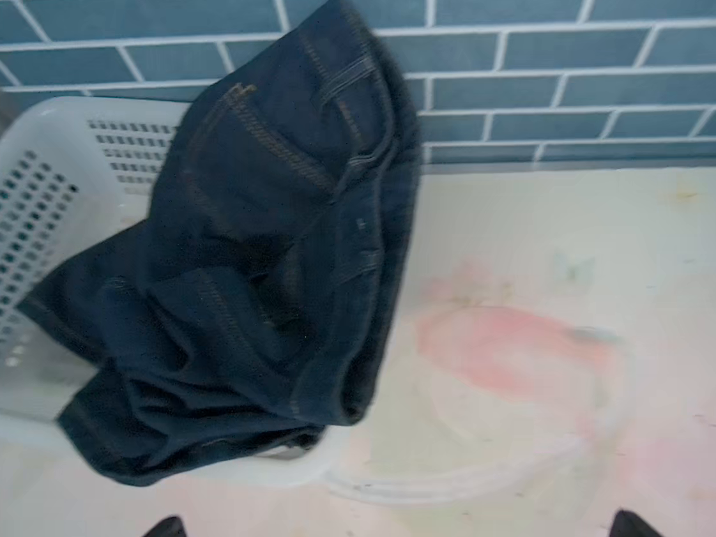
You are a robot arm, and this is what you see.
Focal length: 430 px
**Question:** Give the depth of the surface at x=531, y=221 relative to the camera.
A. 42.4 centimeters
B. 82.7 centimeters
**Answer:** A.

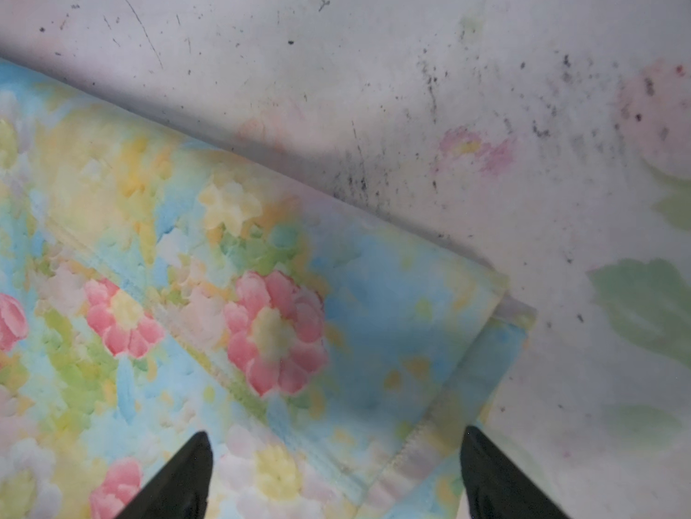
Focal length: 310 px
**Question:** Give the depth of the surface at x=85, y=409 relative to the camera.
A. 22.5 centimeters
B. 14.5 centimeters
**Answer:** B.

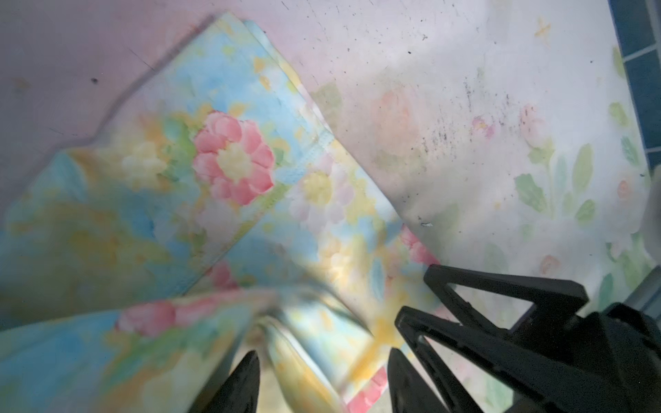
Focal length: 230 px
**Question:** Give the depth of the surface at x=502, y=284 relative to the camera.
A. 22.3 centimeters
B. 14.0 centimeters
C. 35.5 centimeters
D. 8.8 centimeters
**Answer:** B.

